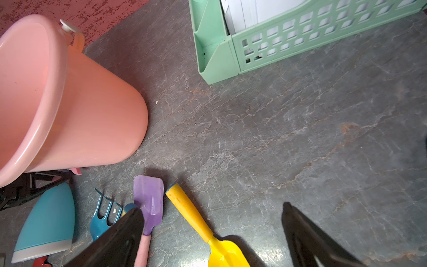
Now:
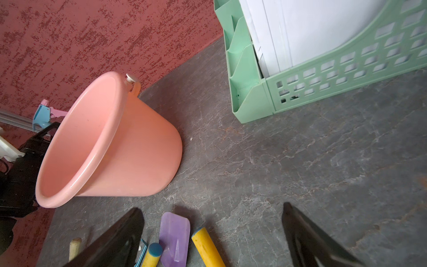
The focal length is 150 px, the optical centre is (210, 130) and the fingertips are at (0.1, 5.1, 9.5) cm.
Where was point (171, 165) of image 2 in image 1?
[137, 131]
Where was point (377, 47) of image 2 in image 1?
[331, 8]
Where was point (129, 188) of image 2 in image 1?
[93, 158]
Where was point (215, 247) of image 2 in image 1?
[188, 197]
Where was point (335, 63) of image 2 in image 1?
[295, 23]
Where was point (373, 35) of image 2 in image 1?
out of view
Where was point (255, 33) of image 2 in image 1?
out of view
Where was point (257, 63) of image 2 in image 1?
[223, 17]
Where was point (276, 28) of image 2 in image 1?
out of view
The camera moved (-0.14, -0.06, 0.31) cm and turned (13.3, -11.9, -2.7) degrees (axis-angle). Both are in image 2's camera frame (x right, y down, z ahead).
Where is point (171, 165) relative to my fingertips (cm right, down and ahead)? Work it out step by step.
Same point in image 1: (137, 131)
Lens distortion: small
With the camera's turn undone = (137, 131) rotated by (-13.3, 11.9, 2.7) degrees = (170, 163)
Disparity in y = 163 - 165 = -2 px, too small to triangulate
Estimated depth: about 30.5 cm
Right of the camera: about -8.0 cm
Down from the camera: about 6.6 cm
From the fingertips = (right, down, depth) - fingertips = (-8.0, 6.6, 30.5) - (0.1, 5.1, 9.5) = (-8.1, 1.5, 21.0) cm
Between the fingers? no
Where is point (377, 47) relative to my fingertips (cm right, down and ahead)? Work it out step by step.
Same point in image 1: (331, 8)
Lens distortion: small
With the camera's turn undone = (331, 8) rotated by (-13.3, 11.9, 2.7) degrees = (372, 46)
Disparity in x = 372 - 377 = -5 px, too small to triangulate
Estimated depth: about 17.3 cm
Right of the camera: about 19.4 cm
Down from the camera: about -9.0 cm
From the fingertips = (right, down, depth) - fingertips = (19.4, -9.0, 17.3) - (0.1, 5.1, 9.5) = (19.3, -14.1, 7.8) cm
Between the fingers? no
